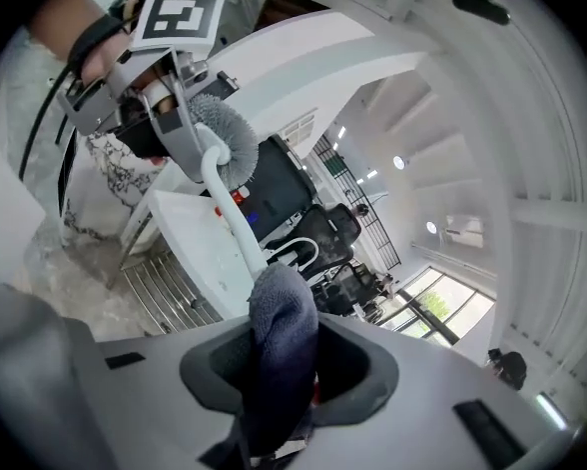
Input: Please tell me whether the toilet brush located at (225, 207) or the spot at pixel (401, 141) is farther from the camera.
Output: the spot at pixel (401, 141)
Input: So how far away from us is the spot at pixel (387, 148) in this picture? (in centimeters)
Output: approx. 421.7 centimeters
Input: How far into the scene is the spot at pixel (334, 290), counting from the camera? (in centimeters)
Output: approx. 157.1 centimeters
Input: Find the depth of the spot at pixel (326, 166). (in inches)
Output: approx. 183.9 inches
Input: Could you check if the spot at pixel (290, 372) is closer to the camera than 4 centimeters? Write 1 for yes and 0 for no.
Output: 0
